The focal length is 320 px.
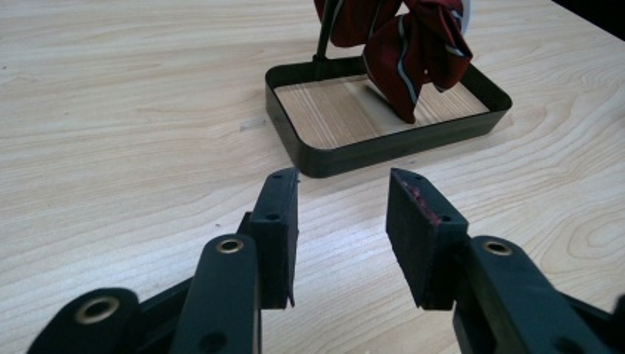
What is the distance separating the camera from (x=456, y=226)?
73 millimetres

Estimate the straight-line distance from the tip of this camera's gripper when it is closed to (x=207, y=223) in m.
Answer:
0.114

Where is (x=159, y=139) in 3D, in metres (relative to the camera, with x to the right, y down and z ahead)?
(-0.112, -0.028, 0.233)

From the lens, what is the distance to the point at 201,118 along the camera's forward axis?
0.824 feet

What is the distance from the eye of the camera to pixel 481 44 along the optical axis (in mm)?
396

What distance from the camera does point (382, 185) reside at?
236 mm

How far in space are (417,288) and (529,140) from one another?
0.912ft

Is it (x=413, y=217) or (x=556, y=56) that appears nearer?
(x=413, y=217)

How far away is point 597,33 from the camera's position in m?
0.472

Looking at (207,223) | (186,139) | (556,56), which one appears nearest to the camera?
(207,223)

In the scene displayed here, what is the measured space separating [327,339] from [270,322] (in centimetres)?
3.1

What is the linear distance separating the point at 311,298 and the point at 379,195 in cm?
8.9

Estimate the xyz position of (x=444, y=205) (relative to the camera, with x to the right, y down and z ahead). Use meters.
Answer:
(0.033, 0.007, 0.080)

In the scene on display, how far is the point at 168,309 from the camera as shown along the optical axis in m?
0.062

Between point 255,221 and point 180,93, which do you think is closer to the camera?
point 255,221

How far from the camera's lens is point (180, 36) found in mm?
317

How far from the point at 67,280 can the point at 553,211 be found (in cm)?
32.3

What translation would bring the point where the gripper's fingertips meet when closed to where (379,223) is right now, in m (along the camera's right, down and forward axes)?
(0.035, 0.023, 0.101)

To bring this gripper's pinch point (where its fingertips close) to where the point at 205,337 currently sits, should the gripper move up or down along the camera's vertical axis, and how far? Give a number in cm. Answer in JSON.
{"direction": "down", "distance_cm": 1.6}

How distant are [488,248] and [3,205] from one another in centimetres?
24.8

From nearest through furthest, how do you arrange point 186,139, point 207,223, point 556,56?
point 207,223, point 186,139, point 556,56

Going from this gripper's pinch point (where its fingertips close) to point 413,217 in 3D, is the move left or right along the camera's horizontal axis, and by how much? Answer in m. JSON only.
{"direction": "right", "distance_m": 0.017}

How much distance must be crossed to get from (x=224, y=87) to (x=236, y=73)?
0.95 inches

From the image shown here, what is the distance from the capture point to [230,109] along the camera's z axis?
0.860ft

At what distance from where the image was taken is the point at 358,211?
218 mm

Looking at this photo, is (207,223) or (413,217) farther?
(207,223)

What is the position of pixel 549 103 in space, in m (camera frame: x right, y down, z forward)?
(0.249, -0.077, 0.335)
